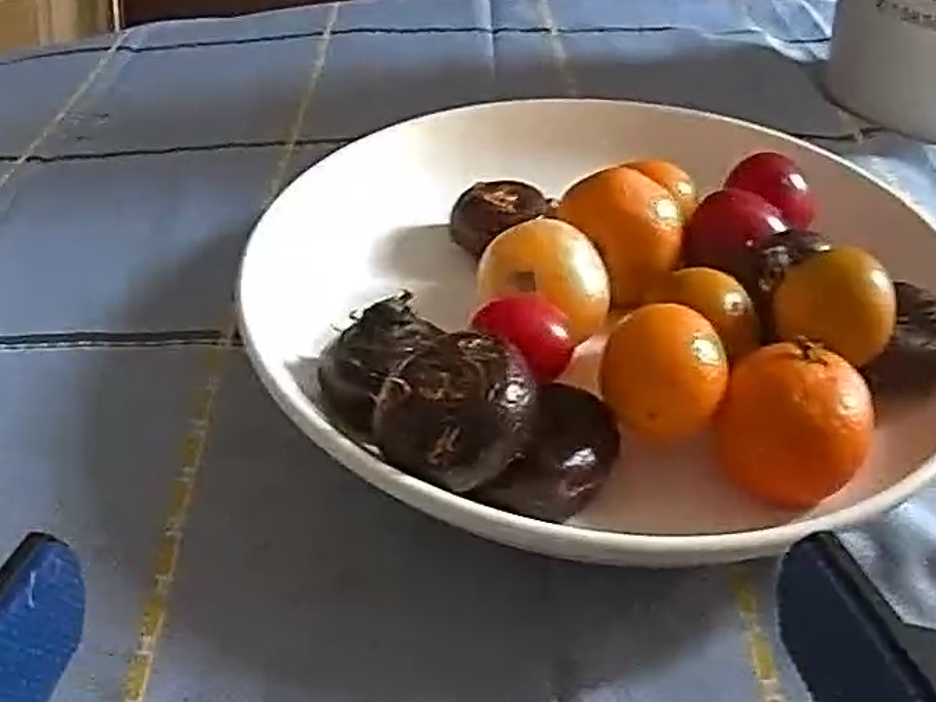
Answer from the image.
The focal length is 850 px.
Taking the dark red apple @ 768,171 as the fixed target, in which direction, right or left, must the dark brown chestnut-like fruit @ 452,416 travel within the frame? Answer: right
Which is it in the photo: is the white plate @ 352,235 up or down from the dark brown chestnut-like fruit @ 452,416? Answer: up
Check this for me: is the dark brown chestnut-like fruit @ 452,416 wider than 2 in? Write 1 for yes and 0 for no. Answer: 0
